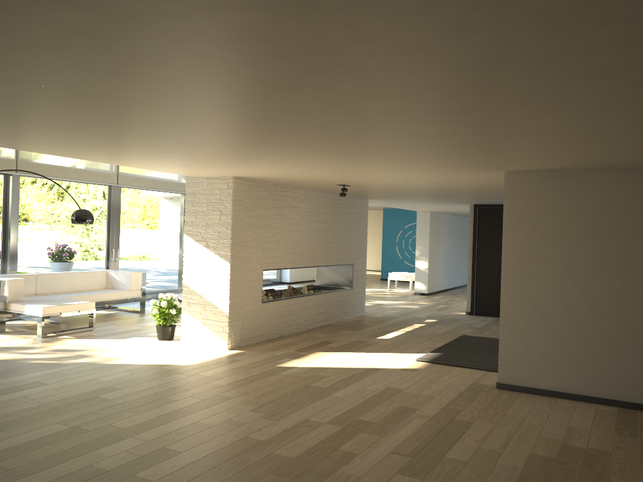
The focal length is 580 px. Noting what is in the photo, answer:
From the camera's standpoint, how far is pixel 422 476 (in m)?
3.24

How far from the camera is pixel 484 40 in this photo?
5.92 ft

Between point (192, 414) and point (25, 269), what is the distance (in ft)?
19.0

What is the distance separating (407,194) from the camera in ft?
27.5

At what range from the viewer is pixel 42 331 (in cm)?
686

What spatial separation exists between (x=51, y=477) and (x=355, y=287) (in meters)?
6.66

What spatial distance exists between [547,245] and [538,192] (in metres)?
0.47

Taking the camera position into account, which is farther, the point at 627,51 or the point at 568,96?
the point at 568,96

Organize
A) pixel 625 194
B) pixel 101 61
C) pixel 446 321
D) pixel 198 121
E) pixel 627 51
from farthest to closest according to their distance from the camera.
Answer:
1. pixel 446 321
2. pixel 625 194
3. pixel 198 121
4. pixel 101 61
5. pixel 627 51

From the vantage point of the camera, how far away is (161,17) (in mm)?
1696

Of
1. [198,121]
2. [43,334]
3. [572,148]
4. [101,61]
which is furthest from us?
[43,334]

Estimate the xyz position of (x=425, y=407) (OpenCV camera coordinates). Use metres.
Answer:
(0.82, 1.31, 4.55)

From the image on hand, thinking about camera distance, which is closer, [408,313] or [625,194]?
[625,194]

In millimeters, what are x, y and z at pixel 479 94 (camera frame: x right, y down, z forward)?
(678, -628, 2479)

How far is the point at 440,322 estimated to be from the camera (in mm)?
9189

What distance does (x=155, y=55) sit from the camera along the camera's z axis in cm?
206

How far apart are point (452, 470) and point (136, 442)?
193 centimetres

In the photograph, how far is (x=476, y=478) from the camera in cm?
324

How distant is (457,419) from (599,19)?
3.31 meters

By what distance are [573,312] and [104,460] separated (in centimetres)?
378

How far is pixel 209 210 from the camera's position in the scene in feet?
21.8

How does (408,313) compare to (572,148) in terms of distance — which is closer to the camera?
(572,148)

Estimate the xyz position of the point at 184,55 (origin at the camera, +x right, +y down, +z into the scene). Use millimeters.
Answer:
(-487, -661, 2049)
